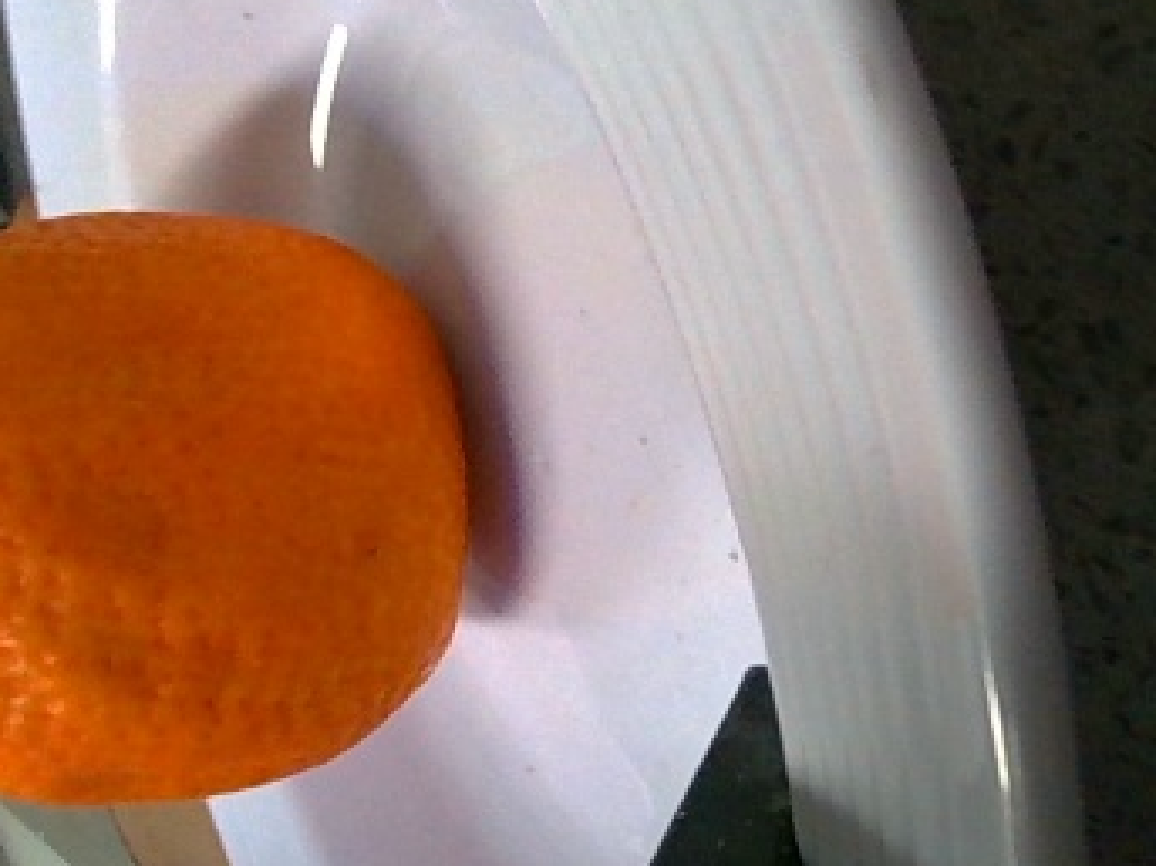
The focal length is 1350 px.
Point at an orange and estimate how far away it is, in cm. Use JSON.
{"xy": [146, 463], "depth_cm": 13.0}
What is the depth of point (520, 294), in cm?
14.4
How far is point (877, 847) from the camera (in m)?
0.072
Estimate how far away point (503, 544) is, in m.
0.166
